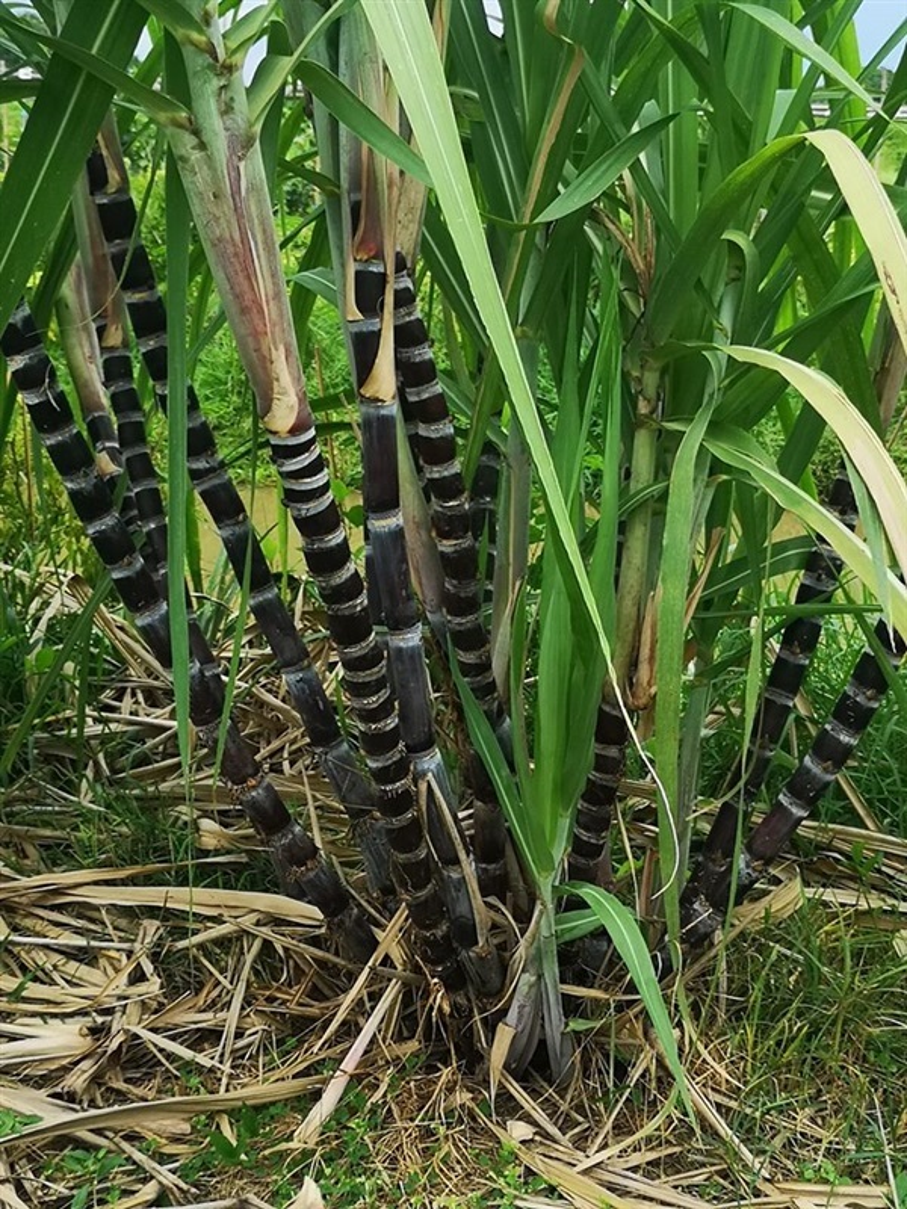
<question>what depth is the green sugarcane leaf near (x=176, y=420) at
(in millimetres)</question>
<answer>1510 millimetres from the camera.</answer>
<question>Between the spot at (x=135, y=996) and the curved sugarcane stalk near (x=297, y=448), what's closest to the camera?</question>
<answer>The curved sugarcane stalk near (x=297, y=448), I think.</answer>
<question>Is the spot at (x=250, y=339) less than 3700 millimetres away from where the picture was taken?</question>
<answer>Yes.</answer>
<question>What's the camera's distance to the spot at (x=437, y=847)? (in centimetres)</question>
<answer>Roughly 192.3 centimetres from the viewpoint.</answer>
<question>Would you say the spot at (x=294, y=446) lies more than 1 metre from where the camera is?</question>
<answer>Yes.</answer>
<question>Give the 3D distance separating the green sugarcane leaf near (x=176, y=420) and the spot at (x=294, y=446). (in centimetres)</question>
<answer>My estimate is 14.1 centimetres.</answer>
